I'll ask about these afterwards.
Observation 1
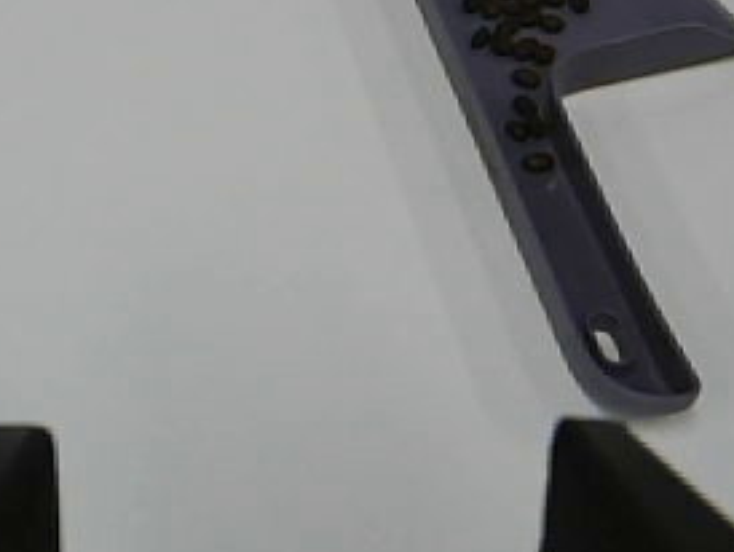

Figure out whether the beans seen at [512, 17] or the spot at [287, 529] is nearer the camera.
The spot at [287, 529]
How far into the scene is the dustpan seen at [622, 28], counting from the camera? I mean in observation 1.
51.8 centimeters
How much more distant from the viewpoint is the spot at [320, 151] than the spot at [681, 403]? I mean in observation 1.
7.9 centimeters
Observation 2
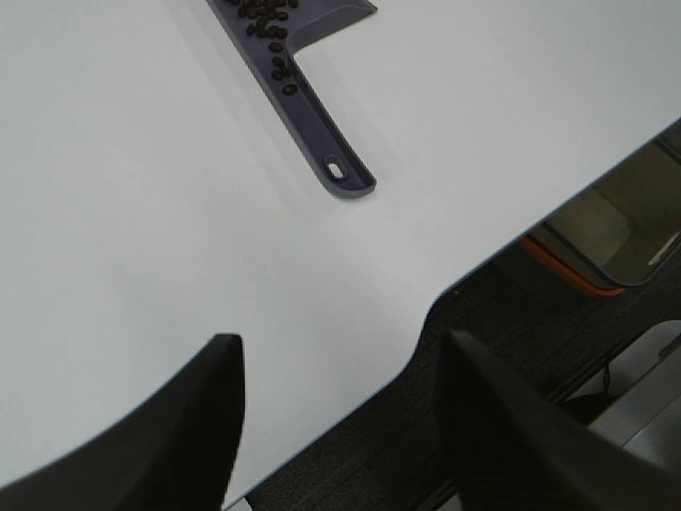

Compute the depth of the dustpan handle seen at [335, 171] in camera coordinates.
38.1 centimeters
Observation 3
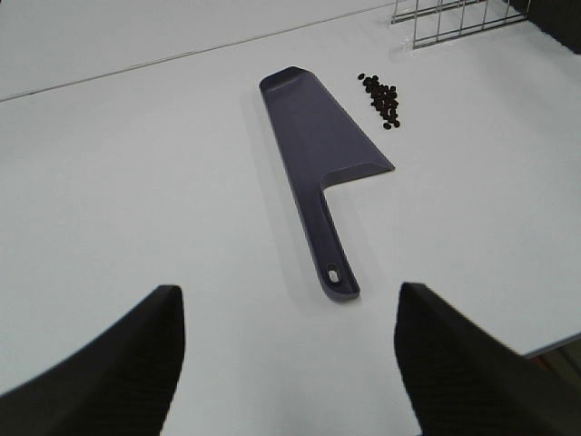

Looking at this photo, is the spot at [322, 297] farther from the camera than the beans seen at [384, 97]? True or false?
False
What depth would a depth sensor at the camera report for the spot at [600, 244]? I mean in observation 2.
92.9 centimeters
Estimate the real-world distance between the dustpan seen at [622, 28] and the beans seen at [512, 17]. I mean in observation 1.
4.3 centimeters
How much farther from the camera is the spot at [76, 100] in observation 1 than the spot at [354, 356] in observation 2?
17.9 centimeters
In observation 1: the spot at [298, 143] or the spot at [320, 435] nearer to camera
The spot at [320, 435]
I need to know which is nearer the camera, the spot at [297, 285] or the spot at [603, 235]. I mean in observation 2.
The spot at [297, 285]
